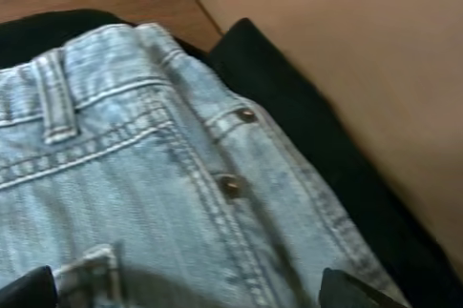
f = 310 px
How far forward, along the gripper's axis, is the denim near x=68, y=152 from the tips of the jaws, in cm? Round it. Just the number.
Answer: 5
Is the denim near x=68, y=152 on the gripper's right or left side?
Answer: left
